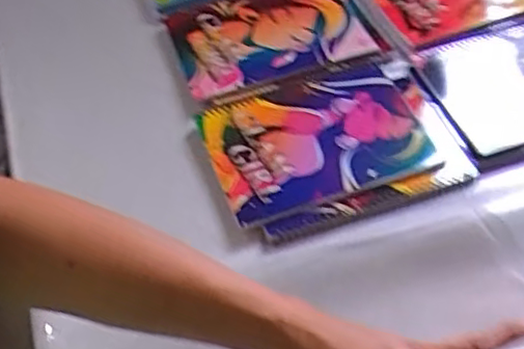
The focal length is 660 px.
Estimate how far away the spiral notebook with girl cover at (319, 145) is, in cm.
62.4
